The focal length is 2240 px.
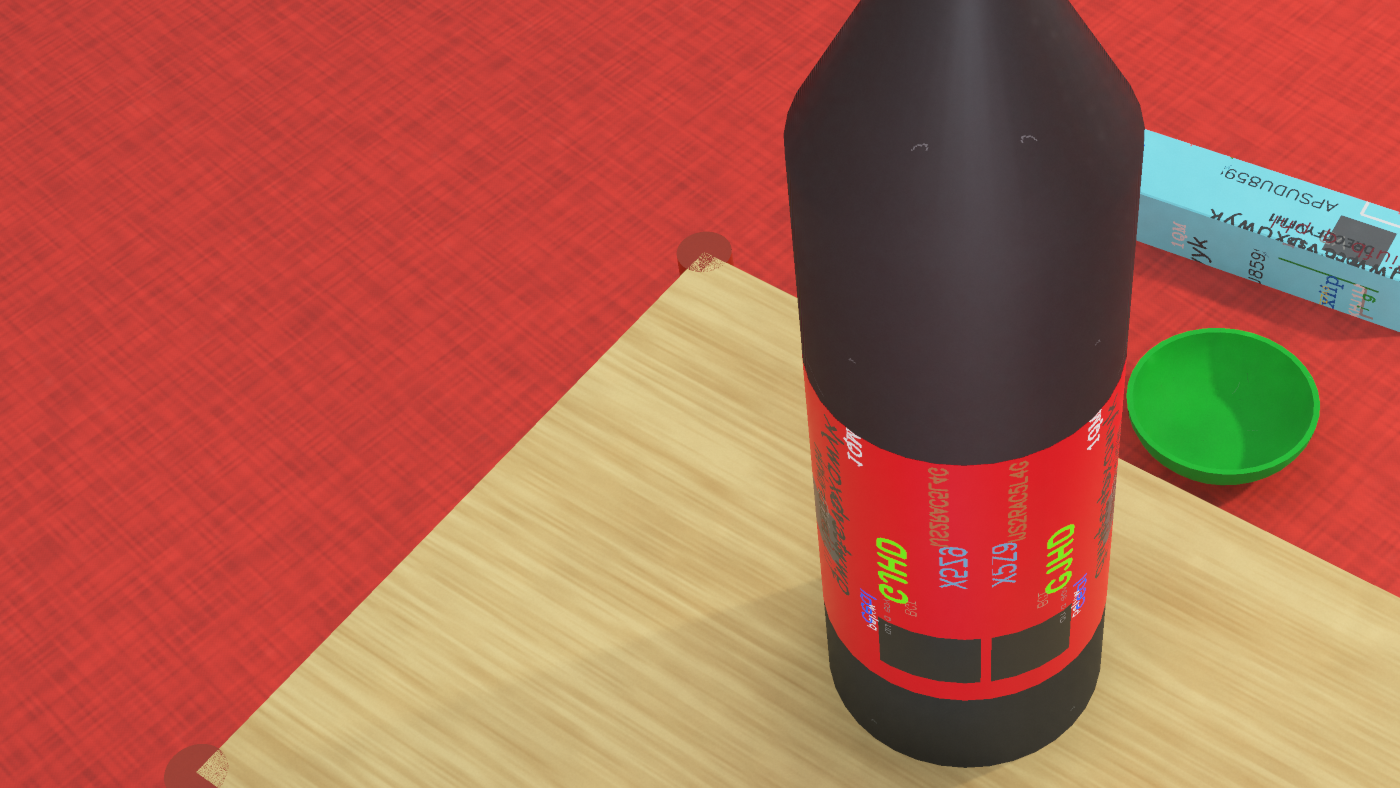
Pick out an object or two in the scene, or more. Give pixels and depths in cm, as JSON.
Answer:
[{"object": "bowl", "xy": [1222, 405], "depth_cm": 116.0}]

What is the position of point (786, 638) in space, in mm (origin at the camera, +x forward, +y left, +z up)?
(737, -28, -80)

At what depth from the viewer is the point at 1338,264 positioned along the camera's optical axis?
1.172m

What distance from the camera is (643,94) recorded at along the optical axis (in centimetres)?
135.6

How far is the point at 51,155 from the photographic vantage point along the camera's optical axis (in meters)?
1.370

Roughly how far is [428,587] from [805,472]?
136 mm

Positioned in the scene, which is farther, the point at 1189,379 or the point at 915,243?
the point at 1189,379

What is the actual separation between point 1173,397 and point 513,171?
1.353 ft

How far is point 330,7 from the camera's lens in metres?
1.435

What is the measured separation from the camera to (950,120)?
1.672 ft

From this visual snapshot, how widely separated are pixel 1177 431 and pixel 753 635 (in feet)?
1.558

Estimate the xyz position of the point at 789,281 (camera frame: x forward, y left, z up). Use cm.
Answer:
(124.8, -5.0, 6.3)

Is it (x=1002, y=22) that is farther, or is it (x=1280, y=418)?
(x=1280, y=418)

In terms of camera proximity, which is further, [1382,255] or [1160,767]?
[1382,255]

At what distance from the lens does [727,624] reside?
2.437ft

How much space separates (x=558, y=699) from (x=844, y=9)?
75.1cm

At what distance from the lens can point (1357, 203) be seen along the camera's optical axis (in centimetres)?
119.4

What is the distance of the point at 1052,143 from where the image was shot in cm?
51.5
